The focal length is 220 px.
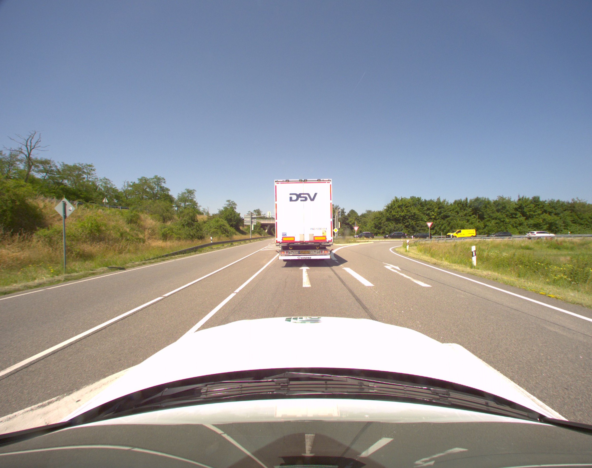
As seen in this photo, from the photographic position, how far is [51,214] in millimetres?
16269

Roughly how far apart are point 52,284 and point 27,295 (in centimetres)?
149

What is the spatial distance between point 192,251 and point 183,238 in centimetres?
993

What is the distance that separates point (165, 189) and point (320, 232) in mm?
70247

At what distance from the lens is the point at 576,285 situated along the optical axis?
6714 millimetres

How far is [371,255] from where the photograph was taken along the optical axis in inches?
587

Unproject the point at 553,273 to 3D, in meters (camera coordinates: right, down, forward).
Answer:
(9.16, 1.47, 8.02)

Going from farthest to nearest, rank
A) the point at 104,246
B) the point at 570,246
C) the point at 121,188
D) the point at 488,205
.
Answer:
1. the point at 488,205
2. the point at 121,188
3. the point at 570,246
4. the point at 104,246

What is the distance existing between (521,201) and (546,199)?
1040cm

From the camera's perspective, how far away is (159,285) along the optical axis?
689 cm

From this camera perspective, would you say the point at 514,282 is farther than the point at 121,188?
No

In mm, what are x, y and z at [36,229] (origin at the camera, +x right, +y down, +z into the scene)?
(-16311, -191, 13686)

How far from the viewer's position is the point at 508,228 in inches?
2041

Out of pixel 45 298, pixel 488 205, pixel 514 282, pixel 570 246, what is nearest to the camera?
pixel 45 298

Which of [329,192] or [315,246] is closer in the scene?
[329,192]

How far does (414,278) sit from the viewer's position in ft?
23.9

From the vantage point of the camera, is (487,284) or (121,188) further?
(121,188)

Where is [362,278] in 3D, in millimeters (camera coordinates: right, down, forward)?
(2051, 1504, 7320)

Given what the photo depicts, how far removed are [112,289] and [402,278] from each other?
880 cm

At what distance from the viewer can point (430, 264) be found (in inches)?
435

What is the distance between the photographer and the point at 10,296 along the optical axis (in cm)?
586

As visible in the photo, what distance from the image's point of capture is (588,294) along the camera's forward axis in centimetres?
542

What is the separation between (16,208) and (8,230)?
48.2 inches
